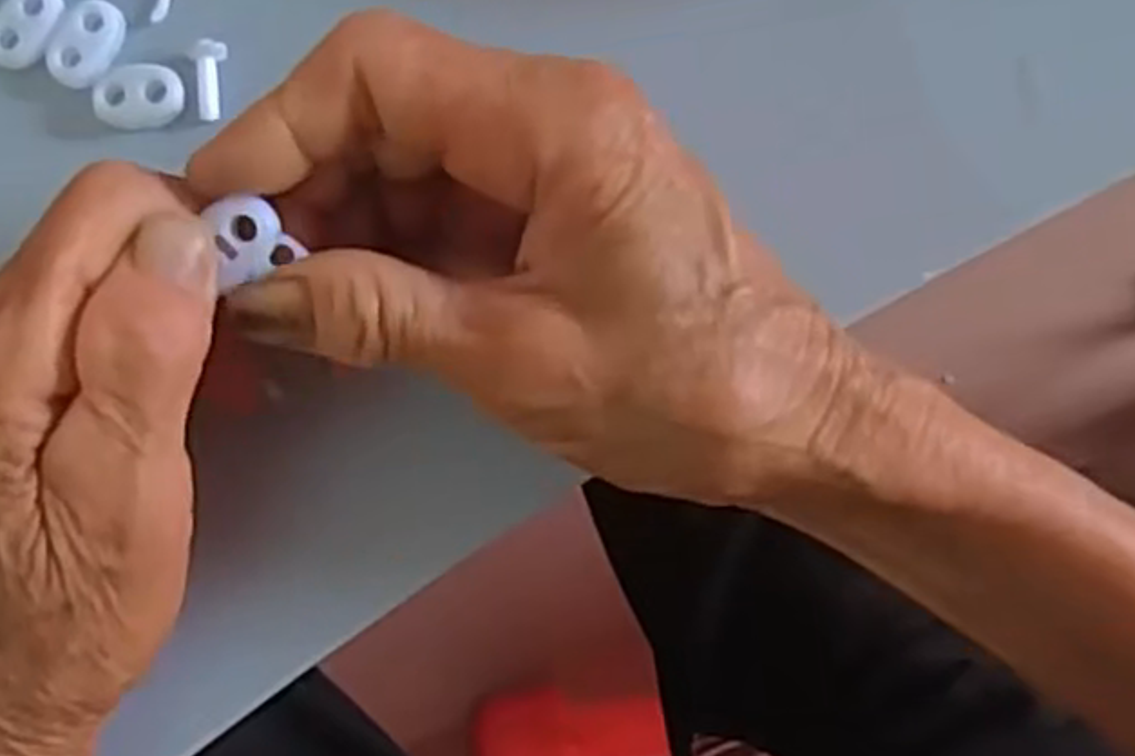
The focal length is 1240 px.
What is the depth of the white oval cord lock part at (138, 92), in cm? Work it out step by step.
Edge pixels: (90, 96), (185, 96)
Real size: about 2.3 cm
Size in the image = 185 - 90 = 95 px
Depth = focal length * real size / size in the image = 1240 * 2.3 / 95 = 30.0 cm
